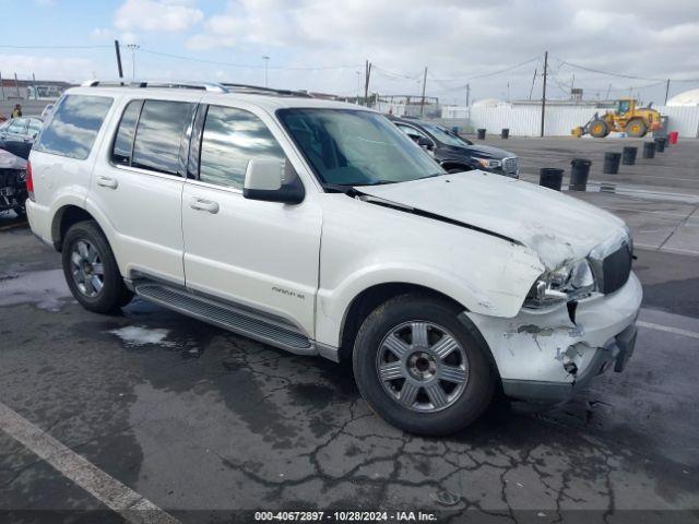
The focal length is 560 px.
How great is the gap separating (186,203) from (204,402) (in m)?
1.35

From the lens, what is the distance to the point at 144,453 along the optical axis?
2.98 metres

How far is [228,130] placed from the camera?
384cm

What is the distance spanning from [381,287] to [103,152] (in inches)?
108

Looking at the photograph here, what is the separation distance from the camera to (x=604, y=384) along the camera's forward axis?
154 inches

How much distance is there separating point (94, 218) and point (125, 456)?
2392 mm

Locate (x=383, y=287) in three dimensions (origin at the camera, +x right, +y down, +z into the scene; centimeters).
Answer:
(20, 15, 320)

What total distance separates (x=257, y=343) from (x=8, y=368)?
5.76ft

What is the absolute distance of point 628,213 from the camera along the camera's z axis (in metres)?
10.7

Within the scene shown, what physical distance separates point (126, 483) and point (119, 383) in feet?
3.79

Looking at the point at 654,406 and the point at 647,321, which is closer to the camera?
the point at 654,406

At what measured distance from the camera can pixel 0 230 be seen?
860 centimetres

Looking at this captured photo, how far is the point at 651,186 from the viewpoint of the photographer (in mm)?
15672

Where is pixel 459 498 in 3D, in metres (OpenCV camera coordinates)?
(0.53, 1.14, 2.69)

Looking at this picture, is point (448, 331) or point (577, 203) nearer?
point (448, 331)

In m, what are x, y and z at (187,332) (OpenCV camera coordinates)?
(-1.35, 0.59, 4.68)

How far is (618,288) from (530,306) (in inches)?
31.8

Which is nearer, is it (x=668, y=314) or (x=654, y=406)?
(x=654, y=406)

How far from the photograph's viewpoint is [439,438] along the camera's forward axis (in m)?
3.18

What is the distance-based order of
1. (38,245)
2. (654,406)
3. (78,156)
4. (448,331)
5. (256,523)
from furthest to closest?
1. (38,245)
2. (78,156)
3. (654,406)
4. (448,331)
5. (256,523)

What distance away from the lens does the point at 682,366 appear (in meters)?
4.20

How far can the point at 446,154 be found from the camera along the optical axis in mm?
12023

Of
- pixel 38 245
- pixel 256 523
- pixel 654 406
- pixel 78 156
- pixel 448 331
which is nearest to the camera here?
pixel 256 523
